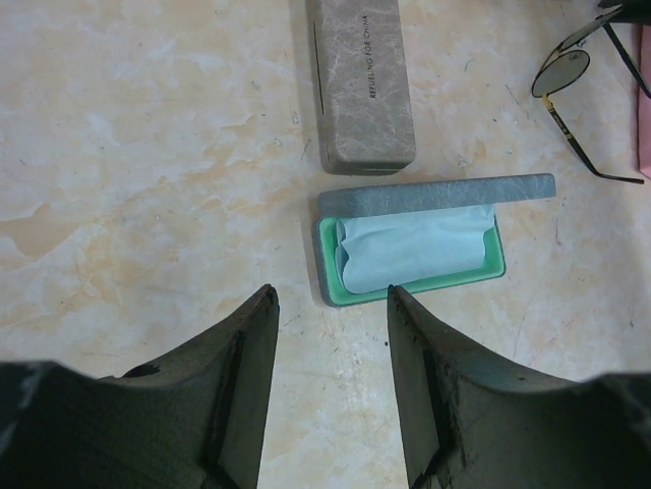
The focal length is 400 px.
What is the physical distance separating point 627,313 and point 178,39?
478 mm

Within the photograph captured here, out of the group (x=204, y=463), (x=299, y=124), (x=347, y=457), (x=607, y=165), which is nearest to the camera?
(x=204, y=463)

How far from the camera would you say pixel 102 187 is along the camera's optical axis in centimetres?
25.5

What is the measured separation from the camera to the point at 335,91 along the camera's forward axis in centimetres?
28.4

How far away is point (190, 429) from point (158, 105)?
0.875ft

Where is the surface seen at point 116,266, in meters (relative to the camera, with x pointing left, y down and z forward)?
(0.137, 0.014, 0.251)

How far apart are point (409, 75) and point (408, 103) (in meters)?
0.07

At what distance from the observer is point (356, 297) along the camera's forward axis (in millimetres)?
292

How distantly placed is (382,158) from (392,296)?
0.563 ft

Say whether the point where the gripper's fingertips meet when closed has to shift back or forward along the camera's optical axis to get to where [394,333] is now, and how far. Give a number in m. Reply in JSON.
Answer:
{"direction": "back", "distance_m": 0.019}

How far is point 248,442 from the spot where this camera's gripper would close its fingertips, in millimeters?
62

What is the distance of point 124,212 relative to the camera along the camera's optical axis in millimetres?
258

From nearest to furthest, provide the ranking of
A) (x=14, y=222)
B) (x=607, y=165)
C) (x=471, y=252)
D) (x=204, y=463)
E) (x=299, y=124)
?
(x=204, y=463)
(x=14, y=222)
(x=299, y=124)
(x=471, y=252)
(x=607, y=165)

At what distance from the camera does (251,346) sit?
103mm

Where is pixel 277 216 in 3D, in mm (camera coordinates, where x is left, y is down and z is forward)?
(39, -21, 291)

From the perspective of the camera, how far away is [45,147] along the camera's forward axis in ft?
0.81

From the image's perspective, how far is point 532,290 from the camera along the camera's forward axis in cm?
36.1

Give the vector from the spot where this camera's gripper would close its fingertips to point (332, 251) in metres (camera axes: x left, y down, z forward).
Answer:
(0.000, -0.015, 0.137)

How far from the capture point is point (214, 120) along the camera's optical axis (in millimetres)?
286

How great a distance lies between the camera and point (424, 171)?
340 mm

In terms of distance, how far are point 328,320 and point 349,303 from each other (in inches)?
0.85

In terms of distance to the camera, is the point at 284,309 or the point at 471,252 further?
the point at 471,252

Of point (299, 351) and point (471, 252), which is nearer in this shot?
point (299, 351)

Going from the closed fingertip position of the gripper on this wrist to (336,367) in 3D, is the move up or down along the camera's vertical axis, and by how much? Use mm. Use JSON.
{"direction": "down", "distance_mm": 70}

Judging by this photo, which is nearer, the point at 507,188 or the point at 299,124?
the point at 507,188

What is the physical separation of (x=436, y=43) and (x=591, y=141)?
20.0cm

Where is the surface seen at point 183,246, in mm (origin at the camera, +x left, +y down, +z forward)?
(99, 1, 267)
